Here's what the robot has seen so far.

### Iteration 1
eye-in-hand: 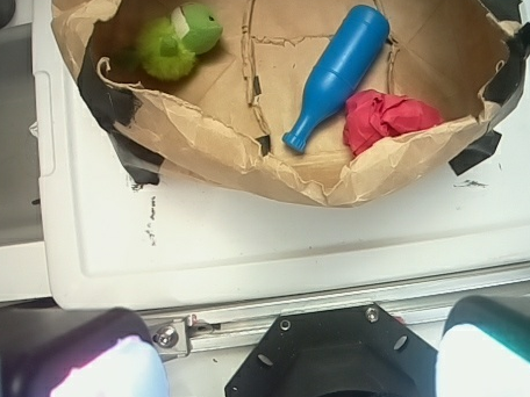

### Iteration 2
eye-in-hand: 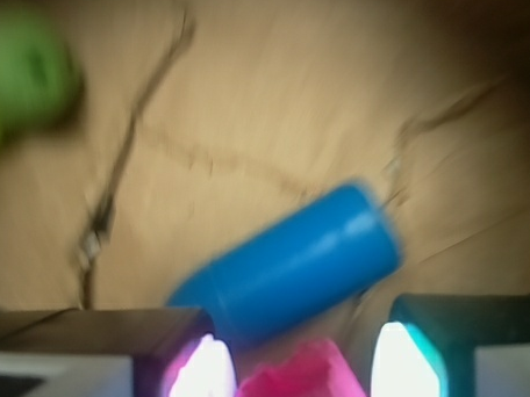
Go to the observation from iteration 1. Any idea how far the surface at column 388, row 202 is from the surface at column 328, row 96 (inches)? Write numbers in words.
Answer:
Three inches
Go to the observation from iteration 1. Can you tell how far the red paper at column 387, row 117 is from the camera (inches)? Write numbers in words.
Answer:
Nine inches
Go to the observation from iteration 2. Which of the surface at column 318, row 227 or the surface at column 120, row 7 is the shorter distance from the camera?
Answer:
The surface at column 318, row 227
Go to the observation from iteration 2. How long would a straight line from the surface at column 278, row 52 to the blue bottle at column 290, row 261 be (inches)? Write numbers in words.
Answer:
Three inches
